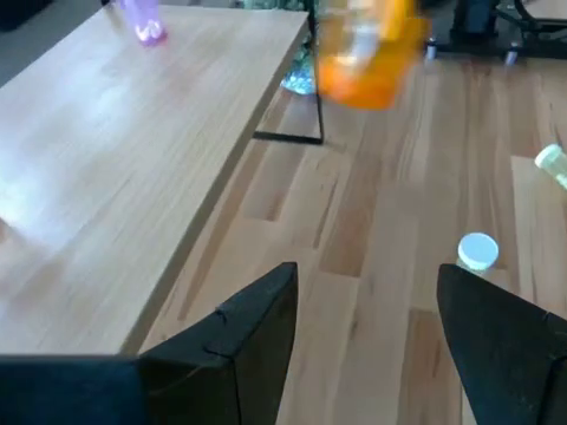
Query: Poking the white cap seen at (x=477, y=247) so it moves toward the image's vertical centre line: right or left side? Return JSON.
Result: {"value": "right"}
Query: Quick one, camera's view: which side of the white cap seen at (x=477, y=247) is closer to the gripper, left or right? Return JSON.
Result: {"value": "left"}
Query: Under the rule 'ignore the orange bottle seen at (x=373, y=30) unless it is the farther of it and the white cap seen at (x=477, y=247) from the lens', is the orange bottle seen at (x=373, y=30) ignored? Return JSON.
Result: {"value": "yes"}
